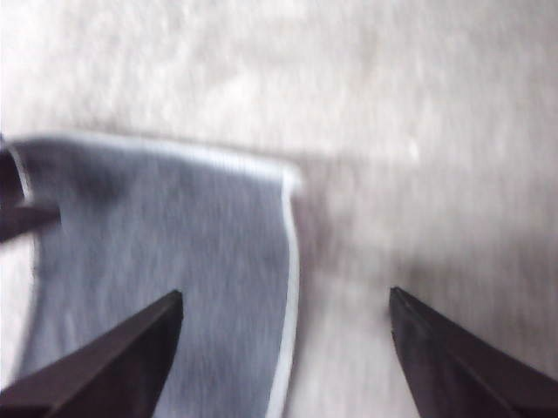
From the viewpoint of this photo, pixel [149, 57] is 248 mm away.
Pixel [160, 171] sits 222 mm from the camera.
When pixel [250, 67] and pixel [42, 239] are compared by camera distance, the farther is pixel [42, 239].
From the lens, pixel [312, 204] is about 153 mm away.
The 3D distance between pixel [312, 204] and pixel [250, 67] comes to 79 mm.
